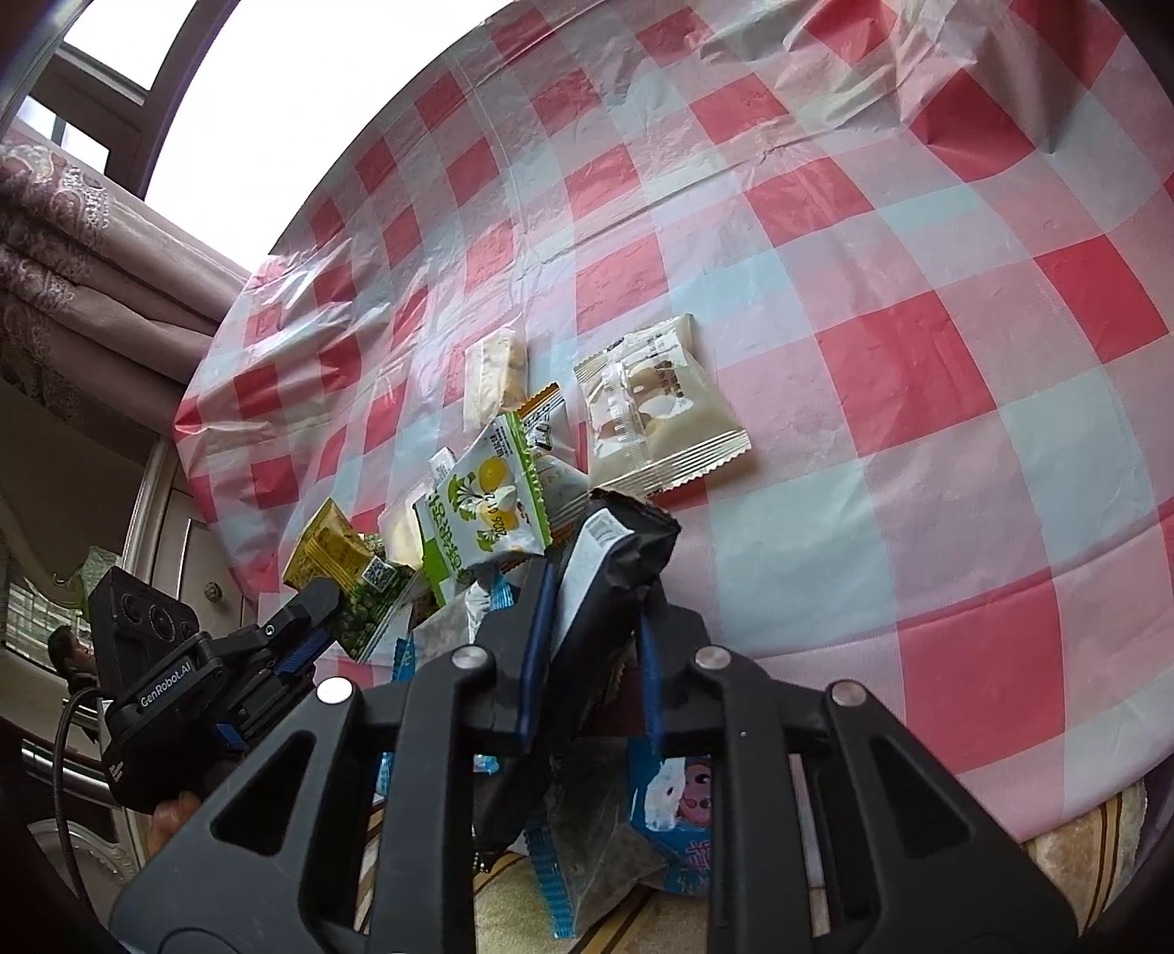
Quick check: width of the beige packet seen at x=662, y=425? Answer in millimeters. About 54 mm.
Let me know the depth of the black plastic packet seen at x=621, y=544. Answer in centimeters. About 9.3 cm.
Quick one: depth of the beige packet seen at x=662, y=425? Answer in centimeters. About 16.9 cm.
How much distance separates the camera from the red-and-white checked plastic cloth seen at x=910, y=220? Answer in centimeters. About 14.4 cm.
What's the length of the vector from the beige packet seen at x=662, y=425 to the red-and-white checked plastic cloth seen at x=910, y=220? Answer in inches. About 5.9 in.
